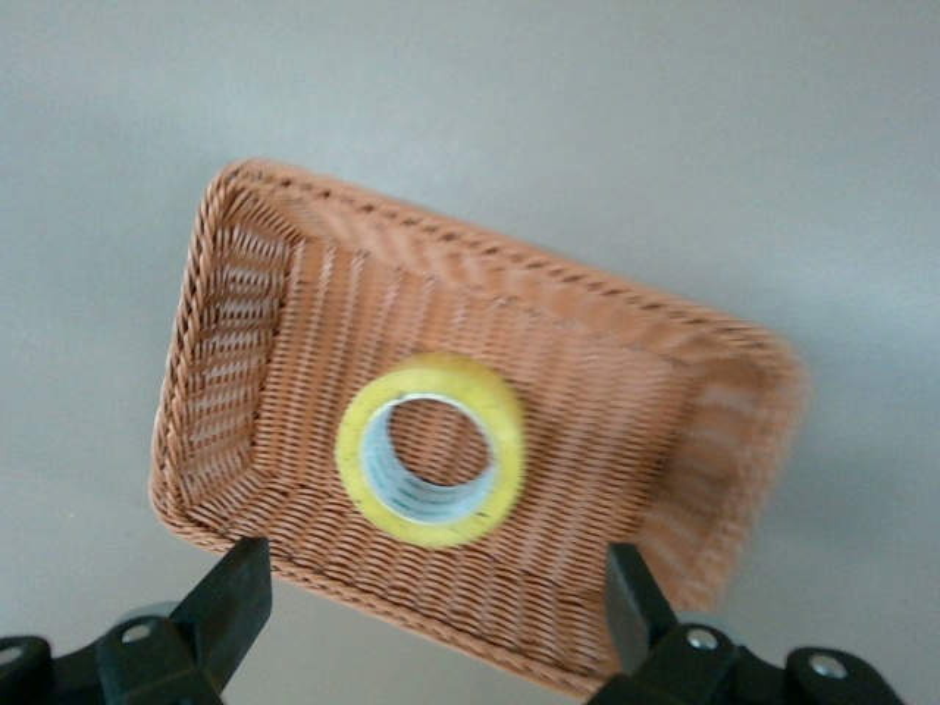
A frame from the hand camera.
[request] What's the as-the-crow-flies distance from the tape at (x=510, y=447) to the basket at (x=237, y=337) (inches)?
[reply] 7.4 inches
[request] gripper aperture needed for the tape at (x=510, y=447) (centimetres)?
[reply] 11.3 centimetres
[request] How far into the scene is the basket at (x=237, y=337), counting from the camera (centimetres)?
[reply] 36.5 centimetres
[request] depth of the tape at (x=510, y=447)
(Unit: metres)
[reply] 0.325 metres
